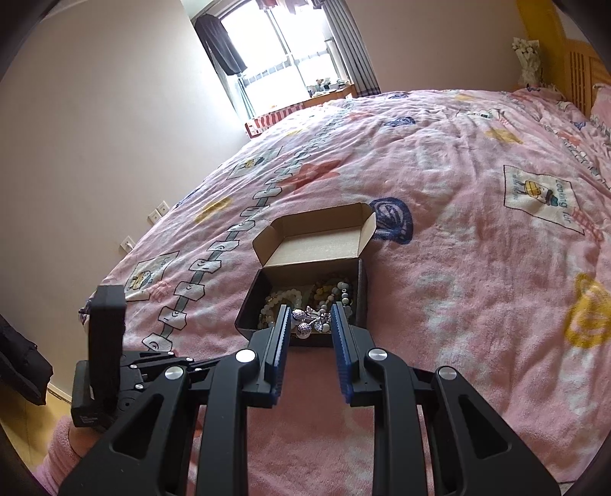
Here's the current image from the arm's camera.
Question: The spot at 277,424 vs the spot at 404,311, which is nearer the lens?
Answer: The spot at 277,424

Question: From this vantage point, how far off is the spot at 144,372 (inches)?
Answer: 6.5 inches

Question: The spot at 236,365 or the spot at 470,305, farther from camera?
Answer: The spot at 470,305

Question: The spot at 259,176 or the spot at 239,74, which one's closer?
Answer: The spot at 259,176

Question: How far is the spot at 239,74 from the spot at 404,311 (inches)?
Answer: 138.1 inches

